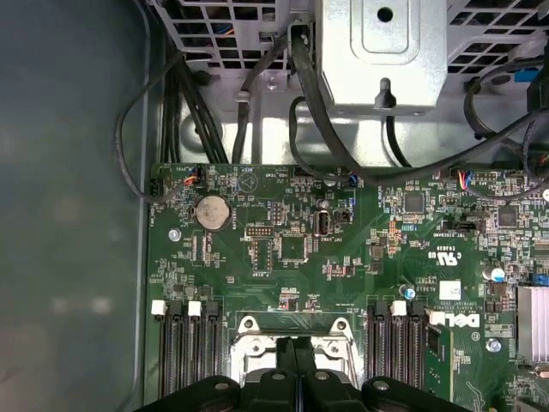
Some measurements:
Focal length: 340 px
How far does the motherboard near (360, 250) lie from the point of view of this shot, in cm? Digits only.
20.9
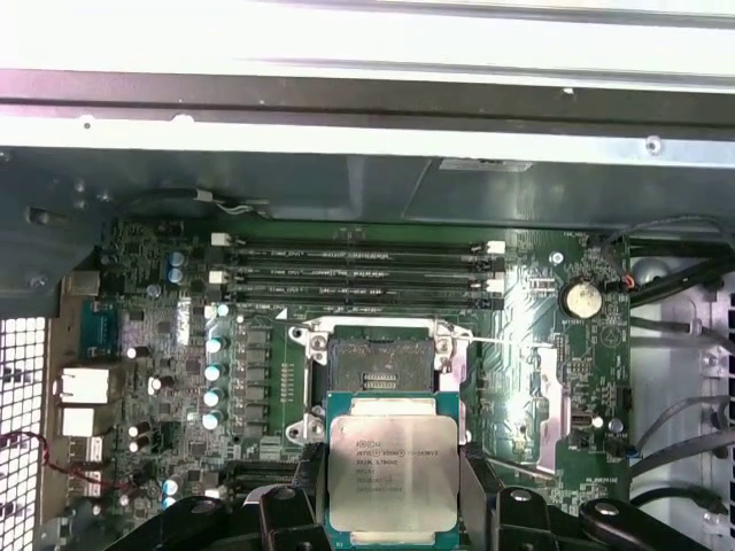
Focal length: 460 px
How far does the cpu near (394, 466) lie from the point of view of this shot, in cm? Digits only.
15.0
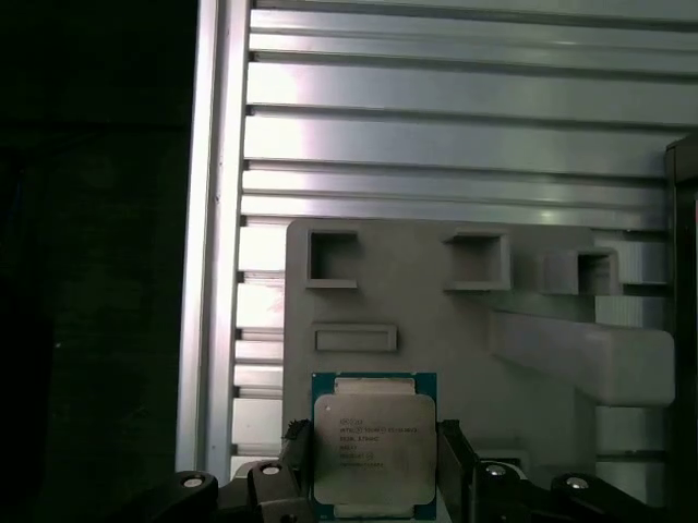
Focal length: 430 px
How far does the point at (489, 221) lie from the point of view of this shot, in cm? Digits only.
30.9
